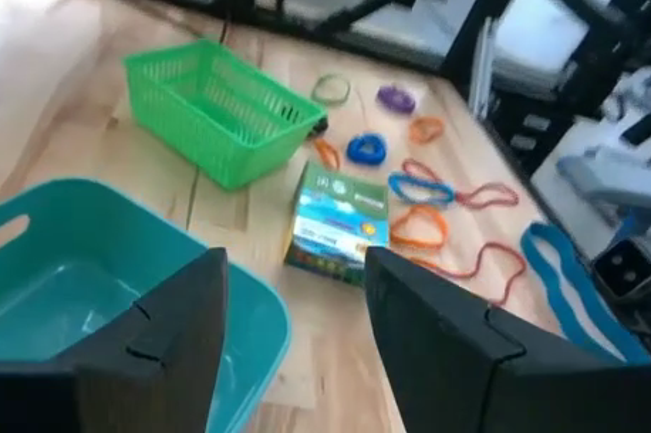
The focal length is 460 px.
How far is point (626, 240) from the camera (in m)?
0.386
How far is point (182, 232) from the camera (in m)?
0.241
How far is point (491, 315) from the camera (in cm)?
7.1
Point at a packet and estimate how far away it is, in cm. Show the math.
Location: (340, 213)
Opposite edges: (294, 211), (388, 240)
Span in the image = √((388 − 294)² + (240 − 211)²) = 98 px
Real span ≈ 7.2 cm
Distance from the camera = focal length × real span ÷ span in the image = 460 × 7.2 ÷ 98 = 33.8 cm
